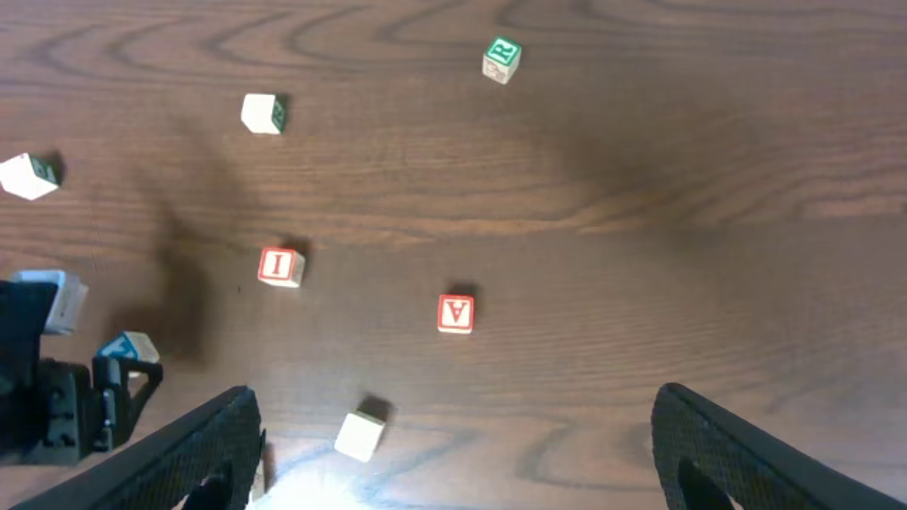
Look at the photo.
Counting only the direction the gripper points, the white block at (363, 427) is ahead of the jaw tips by 21.8 cm.
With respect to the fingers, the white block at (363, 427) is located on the left.
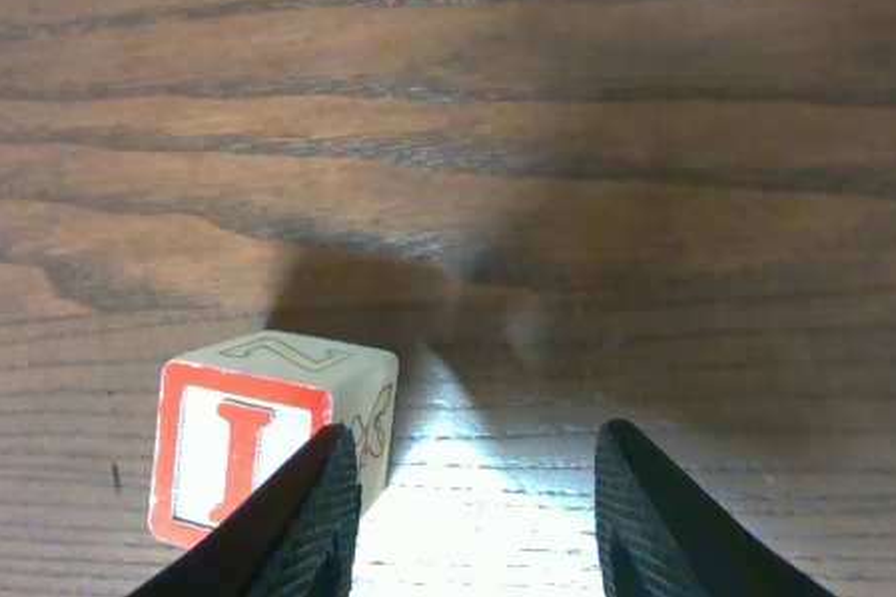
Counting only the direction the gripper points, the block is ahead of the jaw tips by 0.8 cm.
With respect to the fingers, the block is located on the left.
